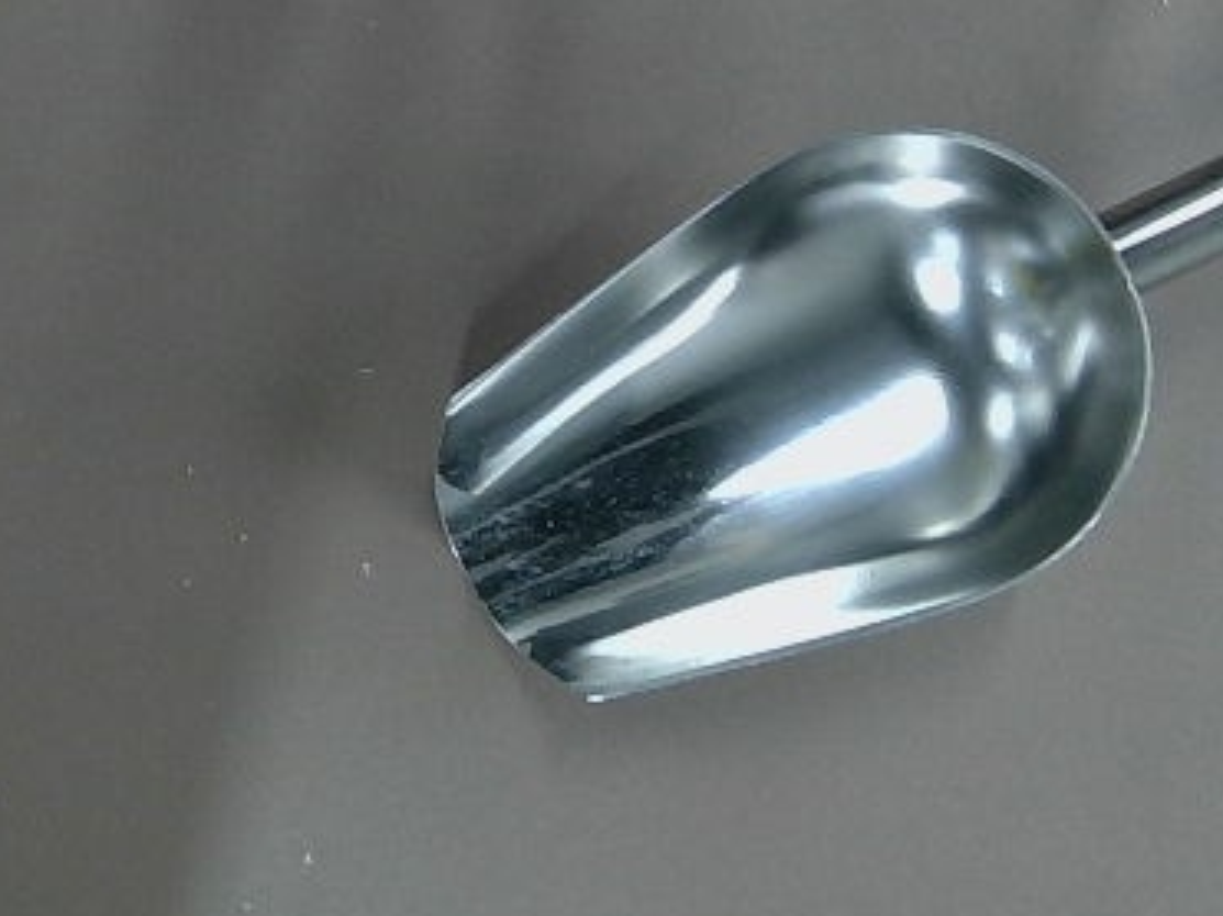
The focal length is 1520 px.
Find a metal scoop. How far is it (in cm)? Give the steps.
Location: (805, 416)
Edge pixels: (953, 133), (1068, 546)
Apparent span = √((1068 − 953)² + (546 − 133)²) = 429 px
Physical span ≈ 8.7 cm
Distance from the camera = focal length × physical span ÷ apparent span = 1520 × 8.7 ÷ 429 = 30.8 cm
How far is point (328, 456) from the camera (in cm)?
33.6
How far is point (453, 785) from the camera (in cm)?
33.3
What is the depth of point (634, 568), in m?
0.33
